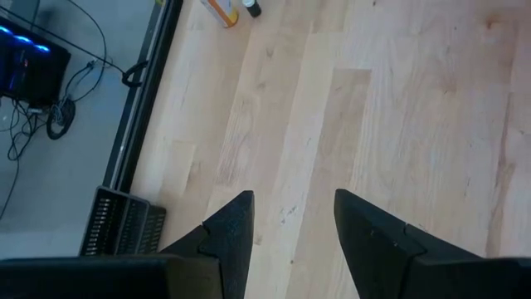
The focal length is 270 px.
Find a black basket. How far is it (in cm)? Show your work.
Pixel: (126, 221)
Endpoints: (89, 220), (160, 238)
Size in the image = √((160 - 89)² + (238 - 220)²) = 73 px
Actual size ≈ 11.2 cm
Depth = focal length × actual size / size in the image = 270 × 11.2 / 73 = 41.4 cm
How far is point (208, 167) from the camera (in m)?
0.401
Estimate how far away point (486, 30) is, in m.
0.295
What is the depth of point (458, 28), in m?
0.306
